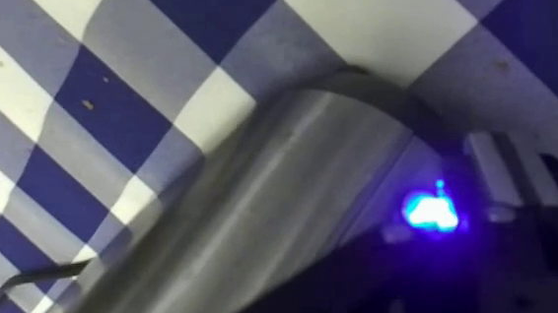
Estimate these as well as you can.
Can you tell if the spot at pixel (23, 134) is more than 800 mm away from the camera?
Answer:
No.
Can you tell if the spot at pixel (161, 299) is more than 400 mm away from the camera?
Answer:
No.
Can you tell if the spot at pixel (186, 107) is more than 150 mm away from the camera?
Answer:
Yes.
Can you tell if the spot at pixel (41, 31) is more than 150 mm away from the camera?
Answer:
Yes.
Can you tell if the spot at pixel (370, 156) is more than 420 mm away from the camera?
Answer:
No.
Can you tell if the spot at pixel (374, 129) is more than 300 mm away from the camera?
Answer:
No.
